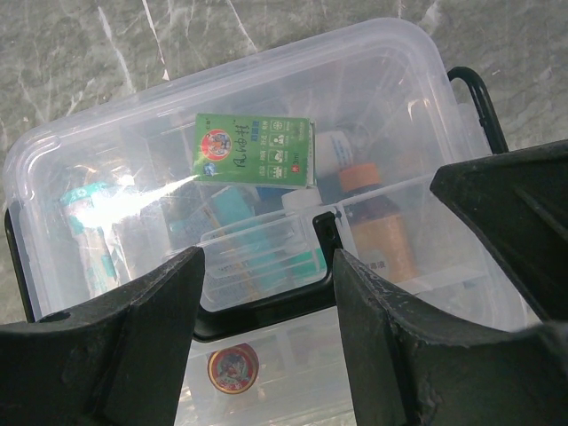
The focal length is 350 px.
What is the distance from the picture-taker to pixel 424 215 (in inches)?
6.10

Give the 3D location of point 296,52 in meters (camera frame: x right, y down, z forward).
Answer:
(0.007, -0.077, 0.163)

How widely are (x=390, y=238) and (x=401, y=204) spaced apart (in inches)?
0.64

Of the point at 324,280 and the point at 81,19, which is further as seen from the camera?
the point at 81,19

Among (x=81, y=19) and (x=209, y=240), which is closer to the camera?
(x=209, y=240)

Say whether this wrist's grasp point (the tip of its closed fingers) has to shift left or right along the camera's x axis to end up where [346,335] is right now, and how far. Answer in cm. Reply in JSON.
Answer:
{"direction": "right", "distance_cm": 2.0}

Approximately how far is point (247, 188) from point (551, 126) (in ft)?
0.878

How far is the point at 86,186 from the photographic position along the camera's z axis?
16.5cm

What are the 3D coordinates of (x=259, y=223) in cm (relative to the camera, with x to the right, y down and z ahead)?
(-1.1, 0.4, 16.1)

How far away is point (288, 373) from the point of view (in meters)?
0.281

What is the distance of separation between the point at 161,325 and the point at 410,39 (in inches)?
6.28

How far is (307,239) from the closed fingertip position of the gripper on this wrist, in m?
0.014

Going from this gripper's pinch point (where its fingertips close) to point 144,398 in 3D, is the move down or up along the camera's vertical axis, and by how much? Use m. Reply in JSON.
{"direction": "down", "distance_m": 0.026}

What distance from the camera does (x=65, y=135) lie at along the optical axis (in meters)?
0.165

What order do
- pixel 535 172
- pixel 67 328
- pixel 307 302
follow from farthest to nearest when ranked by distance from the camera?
pixel 307 302 > pixel 535 172 > pixel 67 328

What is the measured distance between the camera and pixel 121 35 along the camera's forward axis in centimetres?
30.4

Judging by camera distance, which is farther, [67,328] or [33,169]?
[33,169]

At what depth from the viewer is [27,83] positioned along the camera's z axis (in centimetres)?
30.7

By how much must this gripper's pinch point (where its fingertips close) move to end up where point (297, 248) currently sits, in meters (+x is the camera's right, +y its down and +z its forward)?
(0.005, -0.004, 0.006)

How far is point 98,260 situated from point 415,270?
5.77 inches

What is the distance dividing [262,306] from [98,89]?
263 mm

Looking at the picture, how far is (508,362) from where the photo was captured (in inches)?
1.53

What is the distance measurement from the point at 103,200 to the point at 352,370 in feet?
0.441

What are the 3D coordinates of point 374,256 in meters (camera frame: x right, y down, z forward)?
(0.040, 0.018, 0.152)

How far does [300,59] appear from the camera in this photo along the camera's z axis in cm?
16.3

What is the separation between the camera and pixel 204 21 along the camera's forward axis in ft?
0.985

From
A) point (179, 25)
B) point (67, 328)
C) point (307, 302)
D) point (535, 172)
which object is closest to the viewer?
point (67, 328)
